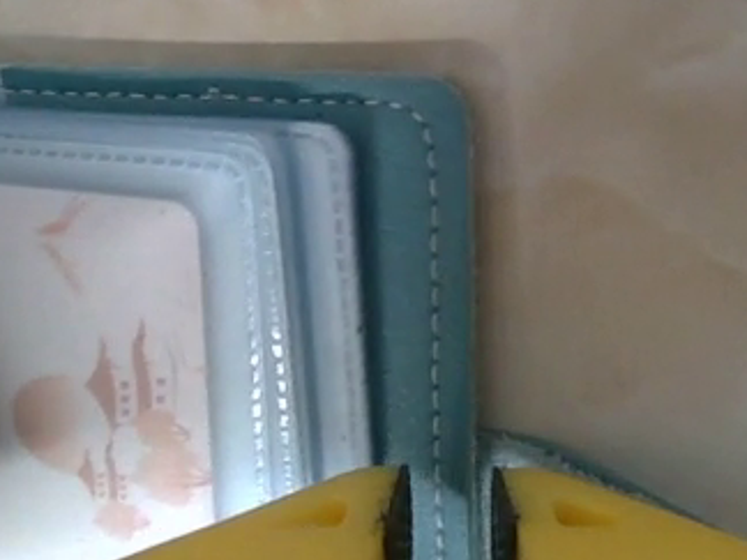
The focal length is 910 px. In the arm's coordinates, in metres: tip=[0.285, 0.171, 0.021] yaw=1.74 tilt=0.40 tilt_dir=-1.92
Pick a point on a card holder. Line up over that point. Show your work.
Card holder: at (402, 206)
Spot straight below the gripper: (472, 479)
Gap right in the image ≈ -0.008 m
Gap up in the image ≈ 0.031 m
Image right, in the arm's axes = (cos(yaw), sin(yaw)) = (cos(1.74), sin(1.74)) = (-0.168, 0.986)
Image up, in the arm's axes = (-sin(yaw), cos(yaw)) = (-0.986, -0.168)
Move = gap right × image right + gap up × image up = -0.008 × (-0.168, 0.986) + 0.031 × (-0.986, -0.168) = (-0.029, -0.013) m
Target = tip + move = (0.285, 0.171) + (-0.029, -0.013) = (0.256, 0.158) m
Distance to move = √((-0.029)² + (-0.013)²) = 0.032 m
Lined up already (within 0.02 m)? 0.032 ≥ 0.02, so no
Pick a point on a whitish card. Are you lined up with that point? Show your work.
Whitish card: at (10, 321)
Spot straight below the gripper: (472, 479)
Gap right in the image ≈ -0.051 m
Gap up in the image ≈ 0.016 m
Image right, in the arm's axes = (cos(yaw), sin(yaw)) = (cos(1.74), sin(1.74)) = (-0.168, 0.986)
Image up, in the arm's axes = (-sin(yaw), cos(yaw)) = (-0.986, -0.168)
Move = gap right × image right + gap up × image up = -0.051 × (-0.168, 0.986) + 0.016 × (-0.986, -0.168) = (-0.007, -0.053) m
Target = tip + move = (0.285, 0.171) + (-0.007, -0.053) = (0.278, 0.118) m
Distance to move = √((-0.007)² + (-0.053)²) = 0.053 m
Lined up (within 0.02 m)? 0.053 ≥ 0.02, so no
